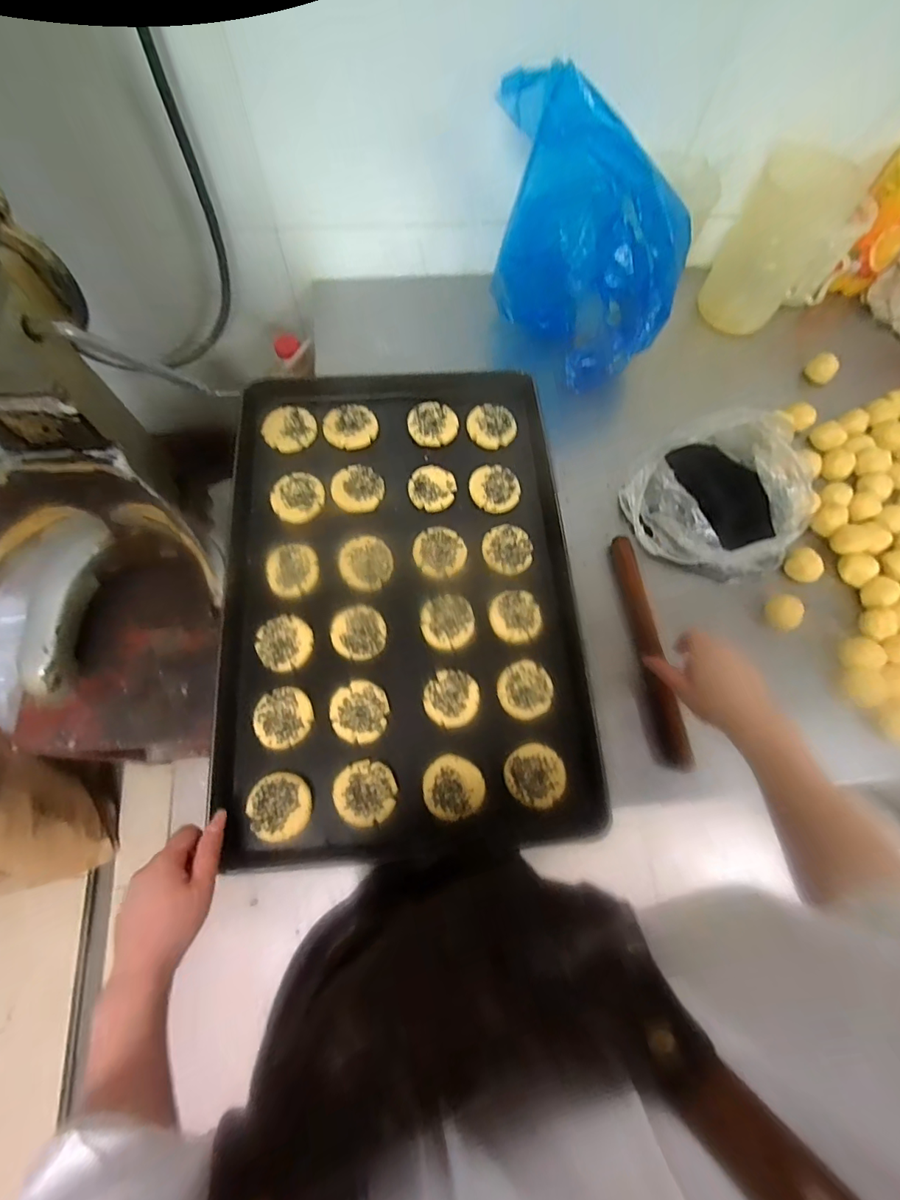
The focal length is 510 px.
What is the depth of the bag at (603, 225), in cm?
67.3
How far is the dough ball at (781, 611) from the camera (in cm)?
65.1
